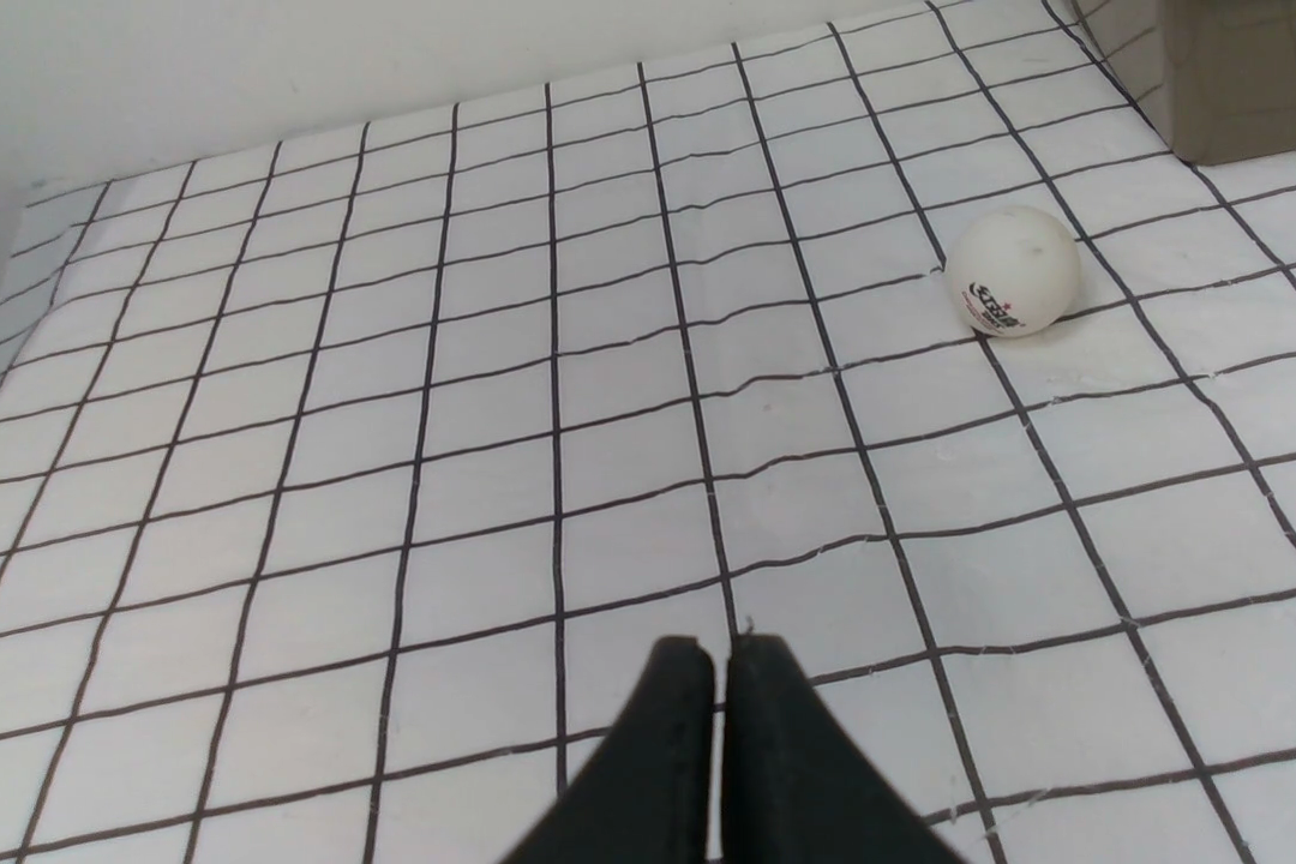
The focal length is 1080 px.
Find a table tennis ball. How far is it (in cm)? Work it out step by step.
Pixel: (1012, 265)
Opposite edges: (985, 215), (1042, 328)
Span in the image = √((1042 - 985)² + (328 - 215)²) = 127 px
True span ≈ 3.8 cm
Depth = focal length · true span / span in the image = 1080 · 3.8 / 127 = 32.3 cm
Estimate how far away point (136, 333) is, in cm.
44.1
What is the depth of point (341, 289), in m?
0.438
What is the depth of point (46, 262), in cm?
50.3
